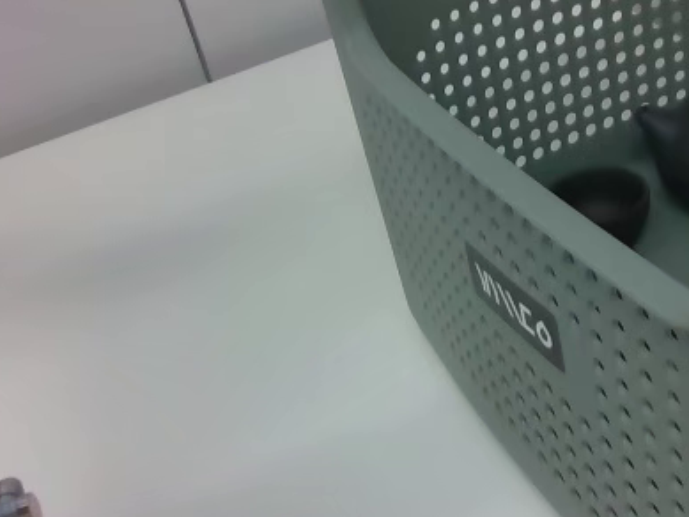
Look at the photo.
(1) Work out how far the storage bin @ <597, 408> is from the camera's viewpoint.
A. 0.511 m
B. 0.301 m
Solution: B
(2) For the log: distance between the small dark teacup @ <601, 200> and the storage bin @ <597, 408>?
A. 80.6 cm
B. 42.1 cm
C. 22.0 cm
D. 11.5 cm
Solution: C
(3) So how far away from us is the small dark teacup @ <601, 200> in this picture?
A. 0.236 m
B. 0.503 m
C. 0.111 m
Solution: B
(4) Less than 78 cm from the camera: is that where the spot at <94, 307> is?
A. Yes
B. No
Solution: A
